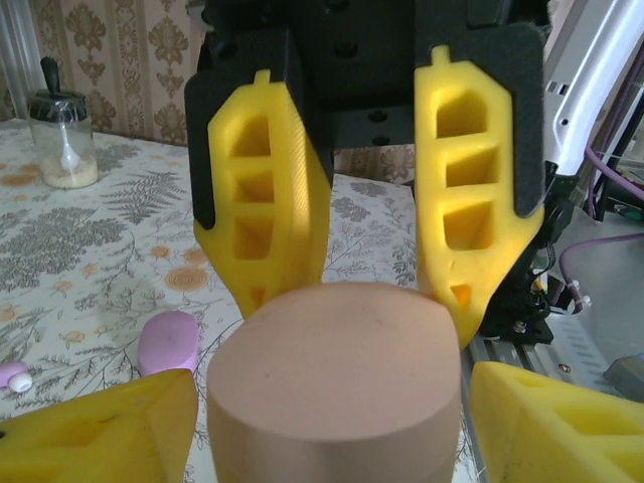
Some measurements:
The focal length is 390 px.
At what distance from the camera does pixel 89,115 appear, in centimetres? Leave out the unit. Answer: 48.4
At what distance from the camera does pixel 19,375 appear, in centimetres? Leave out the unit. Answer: 25.7
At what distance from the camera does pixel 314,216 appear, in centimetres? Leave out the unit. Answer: 10.4
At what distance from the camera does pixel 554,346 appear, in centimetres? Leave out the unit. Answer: 37.8
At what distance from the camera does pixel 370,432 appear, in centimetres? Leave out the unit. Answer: 4.5
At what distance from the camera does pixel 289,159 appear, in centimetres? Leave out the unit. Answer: 9.0
